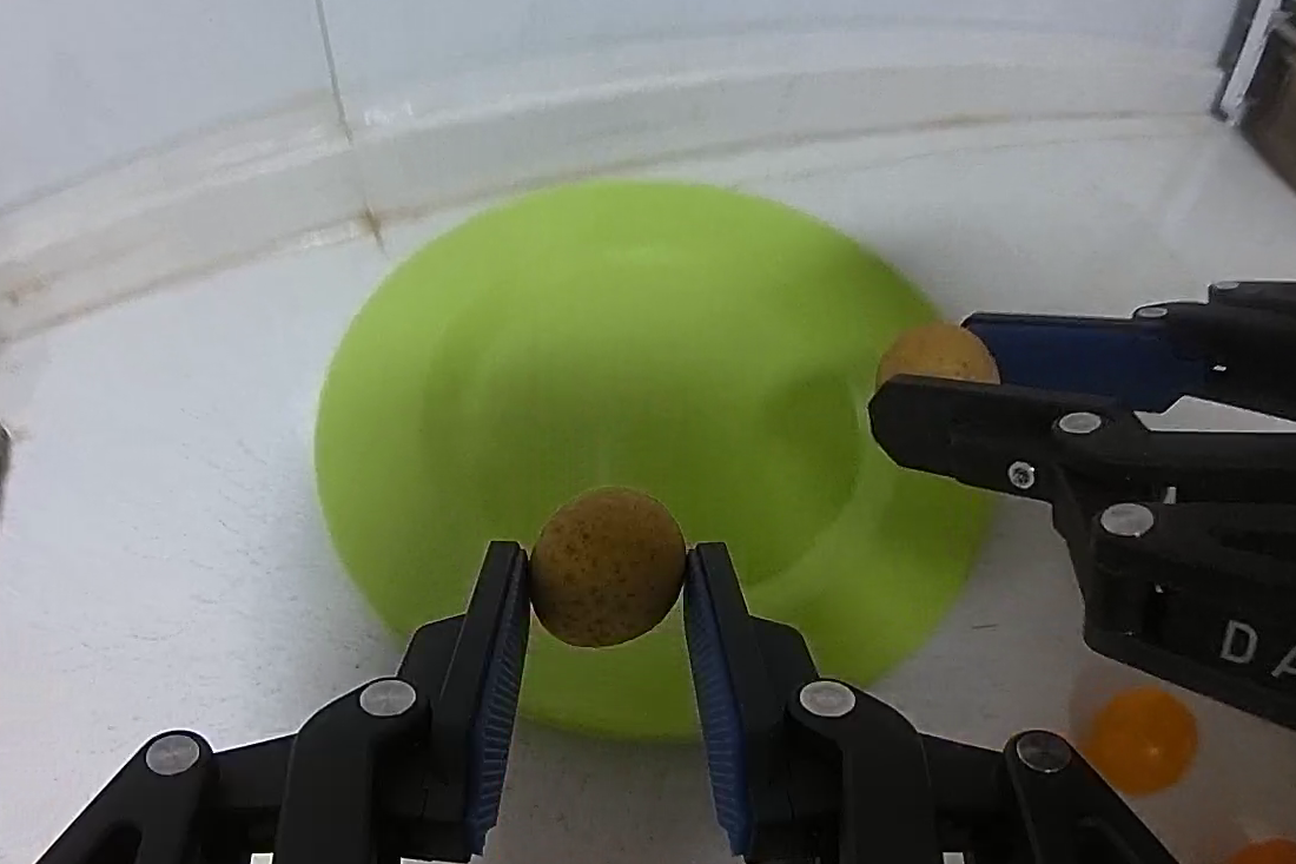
### Is the gripper opening of 1 cm too narrow to fit around the speckled brown-yellow fruit @ (610, 555)? (yes/no)
yes

### Picture-wise, is the speckled brown-yellow fruit @ (610, 555) up or down from the green plate @ (688, 348)?
down

### Tell me whether the speckled brown-yellow fruit @ (610, 555) has to head closer to the camera or farther from the camera to reach the green plate @ (688, 348).
farther

